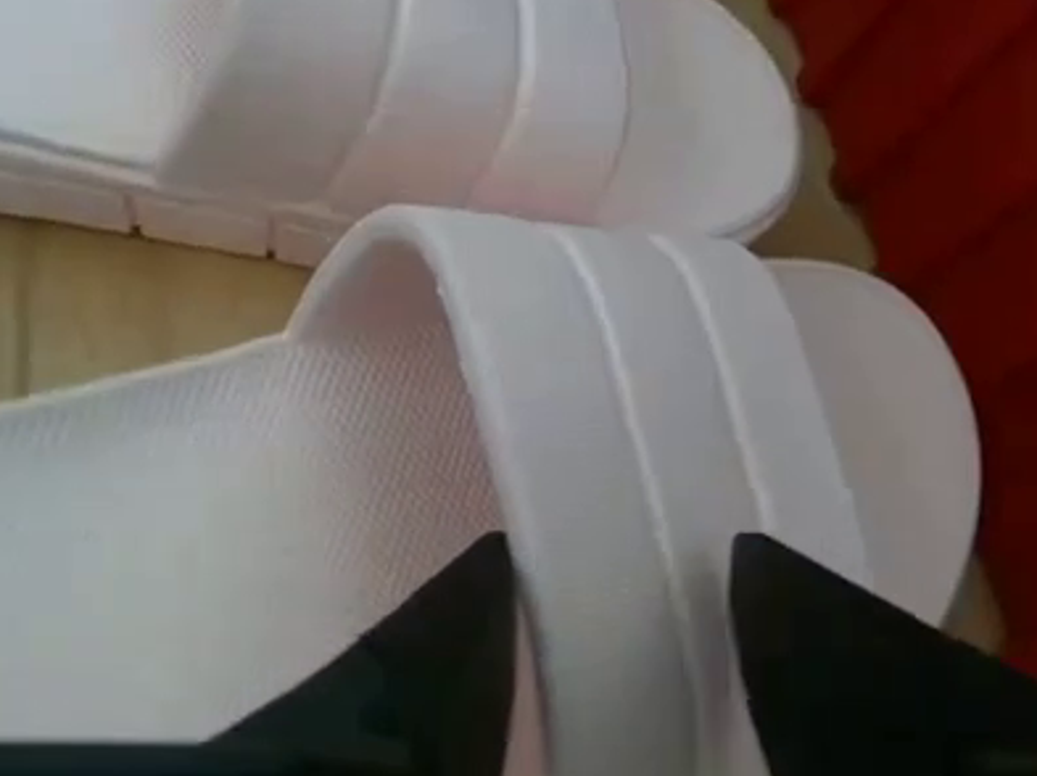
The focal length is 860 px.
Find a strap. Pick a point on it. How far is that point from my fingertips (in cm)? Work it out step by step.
Where the fingertips would meet: pixel (621, 563), depth: about 10.9 cm
Strap: pixel (415, 83), depth: about 13.8 cm
Ahead = object depth - fingertip depth = 13.8 - 10.9 = 2.9 cm
Right of the fingertips: about -3.0 cm
Down from the fingertips: about -7.3 cm
Distance = sqrt(ahead^2 + right^2 + down^2) = sqrt(2.9^2 + (-3.0)^2 + (-7.3)^2) = 8.4 cm
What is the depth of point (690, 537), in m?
0.105
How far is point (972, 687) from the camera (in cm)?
6.5
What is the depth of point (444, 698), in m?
0.064
